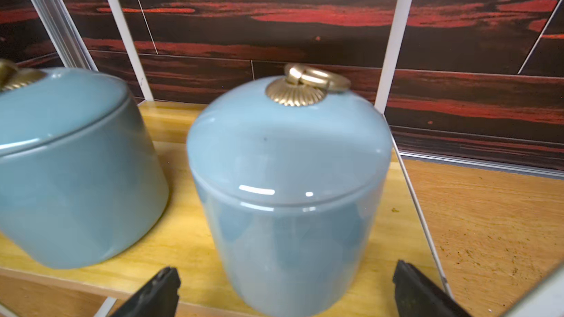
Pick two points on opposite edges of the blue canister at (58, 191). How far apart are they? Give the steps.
True size ≈ 9.5 cm
Endpoints: (58, 68), (58, 268)
Apparent size = 268 - 68 = 200 px
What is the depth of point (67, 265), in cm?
12.1
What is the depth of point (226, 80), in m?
0.50
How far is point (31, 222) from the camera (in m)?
0.10
